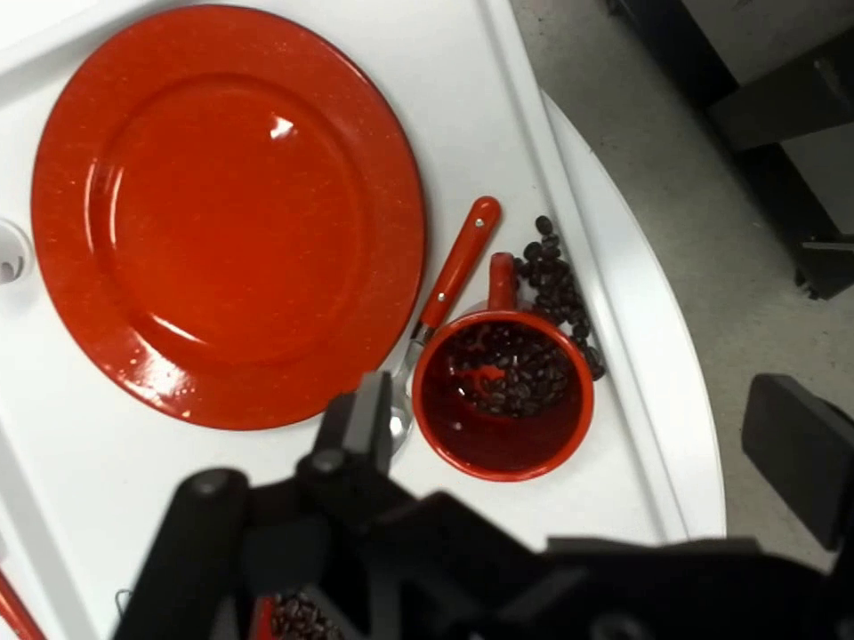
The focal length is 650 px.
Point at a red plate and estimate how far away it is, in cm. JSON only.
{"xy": [226, 194], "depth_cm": 41.4}
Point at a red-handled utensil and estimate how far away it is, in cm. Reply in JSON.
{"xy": [479, 225], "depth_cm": 38.7}
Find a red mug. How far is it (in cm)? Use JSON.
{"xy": [499, 447], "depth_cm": 35.3}
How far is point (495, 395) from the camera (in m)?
0.39
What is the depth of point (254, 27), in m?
0.38
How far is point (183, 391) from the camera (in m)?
0.42
